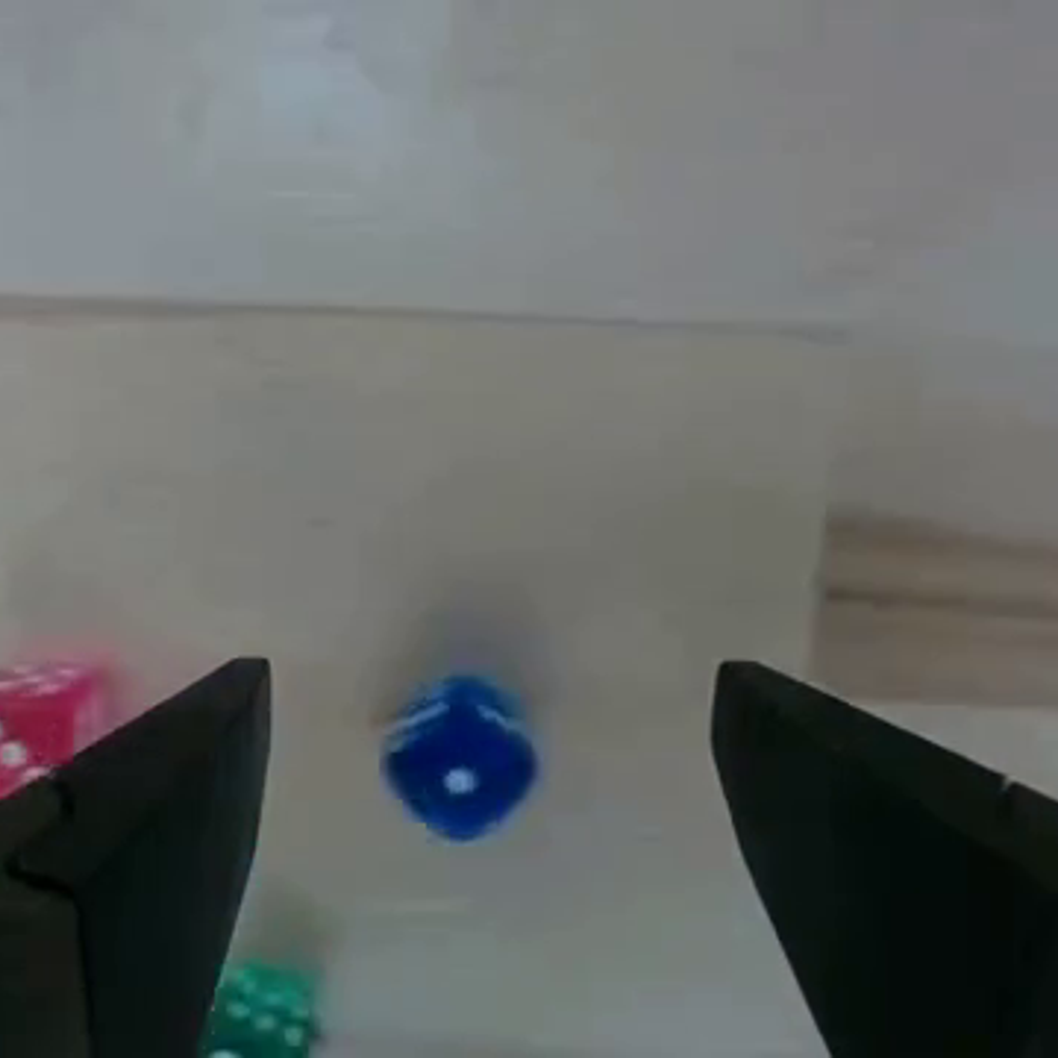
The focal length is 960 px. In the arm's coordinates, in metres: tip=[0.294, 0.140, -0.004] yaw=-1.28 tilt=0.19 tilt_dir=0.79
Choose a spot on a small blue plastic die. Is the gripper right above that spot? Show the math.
Small blue plastic die: at (462, 756)
Spot straight below the gripper: (496, 668)
Error right in the image ~ -0.004 m
Error up in the image ~ -0.007 m
Image right, in the arm's axes = (cos(yaw), sin(yaw)) = (cos(-1.28), sin(-1.28)) = (0.287, -0.958)
Image up, in the arm's axes = (-sin(yaw), cos(yaw)) = (0.958, 0.287)
Move = error right * image right + error up * image up = -0.004 * (0.287, -0.958) + (-0.007) * (0.958, 0.287) = (-0.008, 0.002) m
New position = tip + move = (0.294, 0.140) + (-0.008, 0.002) = (0.286, 0.142) m
Distance to move = sqrt((-0.008)**2 + 0.002**2) = 0.008 m
Lined up (within 0.02 m)? 0.008 < 0.02, so yes
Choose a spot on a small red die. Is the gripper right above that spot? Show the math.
Small red die: at (27, 724)
Spot straight below the gripper: (496, 668)
Error right in the image ~ -0.055 m
Error up in the image ~ -0.005 m
Image right, in the arm's axes = (cos(yaw), sin(yaw)) = (cos(-1.28), sin(-1.28)) = (0.287, -0.958)
Image up, in the arm's axes = (-sin(yaw), cos(yaw)) = (0.958, 0.287)
Move = error right * image right + error up * image up = -0.055 * (0.287, -0.958) + (-0.005) * (0.958, 0.287) = (-0.021, 0.051) m
New position = tip + move = (0.294, 0.140) + (-0.021, 0.051) = (0.273, 0.191) m
Distance to move = sqrt((-0.021)**2 + 0.051**2) = 0.055 m
Lined up (within 0.02 m)? 0.055 >= 0.02, so no
